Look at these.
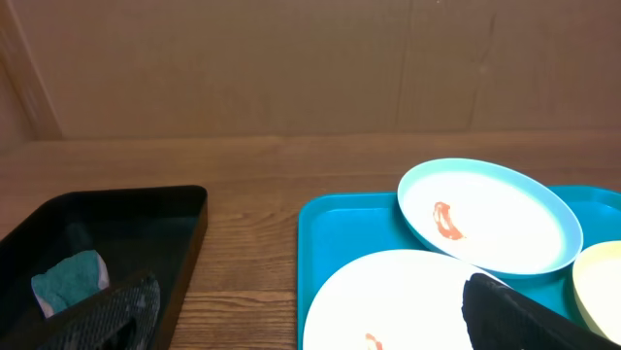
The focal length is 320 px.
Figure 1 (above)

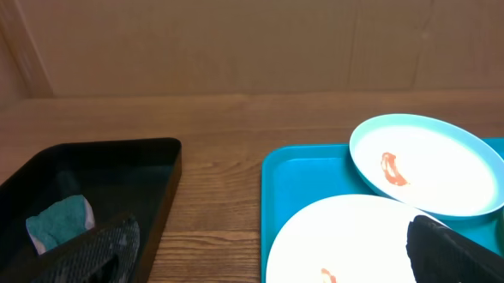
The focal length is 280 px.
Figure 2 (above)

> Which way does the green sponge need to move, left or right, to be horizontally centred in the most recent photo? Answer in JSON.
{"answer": "right"}
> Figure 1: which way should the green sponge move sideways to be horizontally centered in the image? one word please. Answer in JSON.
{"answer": "right"}
